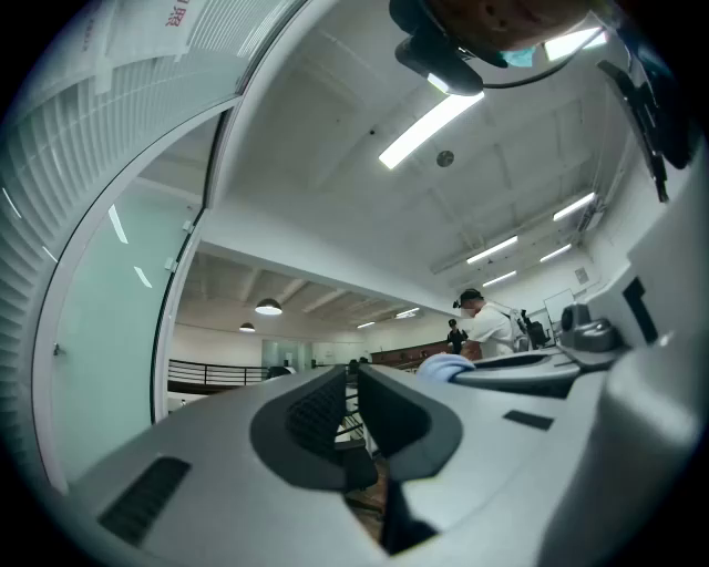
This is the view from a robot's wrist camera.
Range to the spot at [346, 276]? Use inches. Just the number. 88.3
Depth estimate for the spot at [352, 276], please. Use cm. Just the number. 234.3
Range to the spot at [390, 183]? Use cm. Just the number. 256.9
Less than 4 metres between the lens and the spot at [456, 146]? yes
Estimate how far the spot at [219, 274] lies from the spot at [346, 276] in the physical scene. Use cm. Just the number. 422.9
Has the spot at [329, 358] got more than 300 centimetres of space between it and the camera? yes
